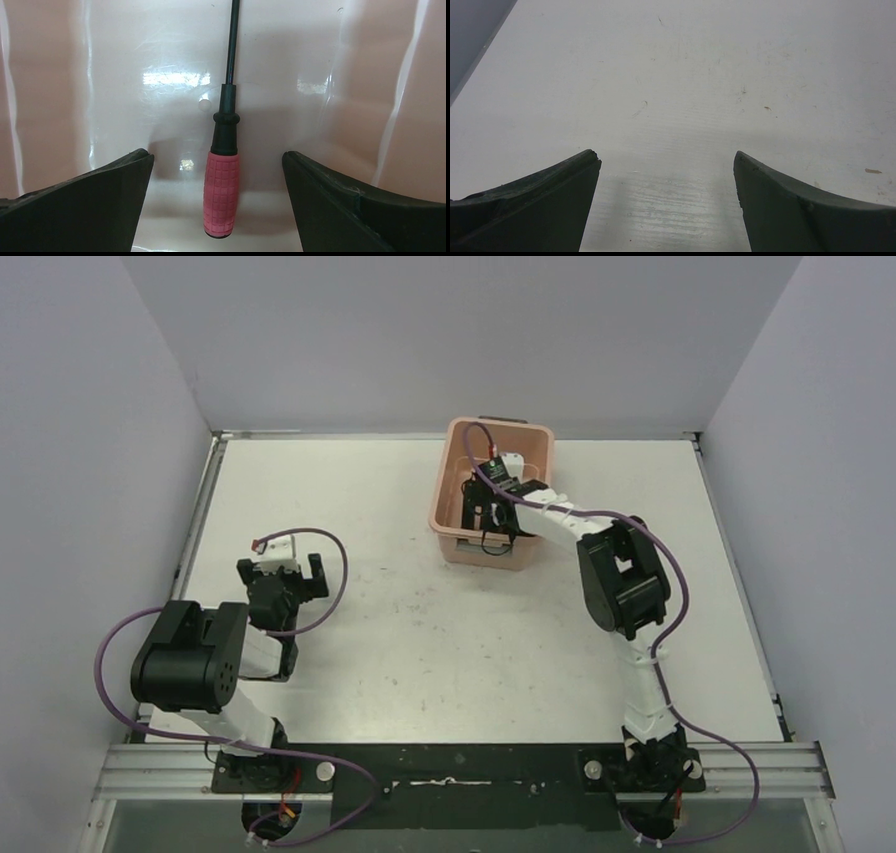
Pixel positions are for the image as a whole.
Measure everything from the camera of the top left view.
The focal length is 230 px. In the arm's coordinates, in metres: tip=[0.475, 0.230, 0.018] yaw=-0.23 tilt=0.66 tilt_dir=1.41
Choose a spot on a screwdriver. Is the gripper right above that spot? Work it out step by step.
Screwdriver: at (220, 193)
Where the gripper would land: (216, 153)
Error right in the picture ≈ 0.004 m
Error up in the picture ≈ -0.020 m
Picture right, in the arm's axes = (cos(yaw), sin(yaw)) = (cos(-0.23), sin(-0.23)) = (0.974, -0.228)
Picture up, in the arm's axes = (-sin(yaw), cos(yaw)) = (0.228, 0.974)
Move = error right × picture right + error up × picture up = 0.004 × (0.974, -0.228) + (-0.020) × (0.228, 0.974) = (-0.001, -0.020) m
New position = tip + move = (0.475, 0.230) + (-0.001, -0.020) = (0.474, 0.210) m
Distance to move = √((-0.001)² + (-0.020)²) = 0.02002 m
Lined up (within 0.02 m)? 0.02002 ≥ 0.02, so no
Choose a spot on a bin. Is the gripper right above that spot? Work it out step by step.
Bin: at (121, 68)
Where the gripper would land: (216, 153)
Error right in the picture ≈ -0.058 m
Error up in the picture ≈ 0.054 m
Picture right, in the arm's axes = (cos(yaw), sin(yaw)) = (cos(-0.23), sin(-0.23)) = (0.974, -0.228)
Picture up, in the arm's axes = (-sin(yaw), cos(yaw)) = (0.228, 0.974)
Move = error right × picture right + error up × picture up = -0.058 × (0.974, -0.228) + 0.054 × (0.228, 0.974) = (-0.044, 0.066) m
New position = tip + move = (0.475, 0.230) + (-0.044, 0.066) = (0.431, 0.296) m
Distance to move = √((-0.044)² + 0.066²) = 0.079 m
Lined up (within 0.02 m)? 0.079 ≥ 0.02, so no
